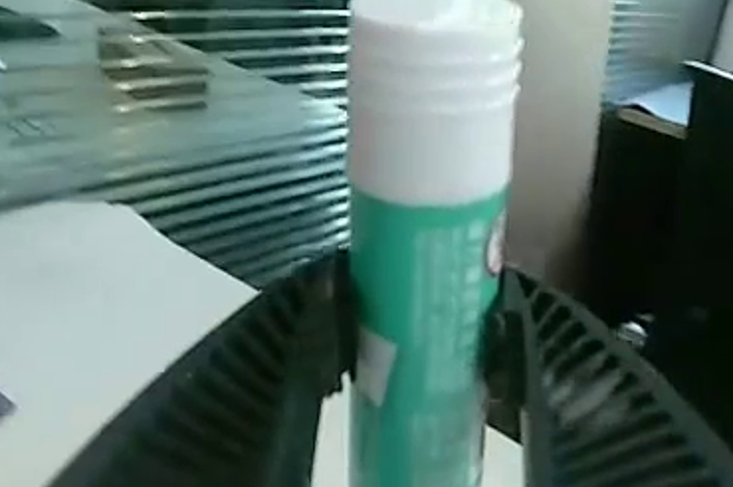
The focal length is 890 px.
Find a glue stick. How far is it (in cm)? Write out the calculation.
Position in the image: (426, 270)
Opposite edges: (353, 280), (497, 284)
Size in pixels = sqrt((497 - 353)^2 + (284 - 280)^2) = 144 px
Actual size: about 2.0 cm
Depth = focal length * actual size / size in pixels = 890 * 2.0 / 144 = 12.4 cm
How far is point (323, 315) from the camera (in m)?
0.116
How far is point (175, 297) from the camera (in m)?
0.706
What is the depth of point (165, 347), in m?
0.641
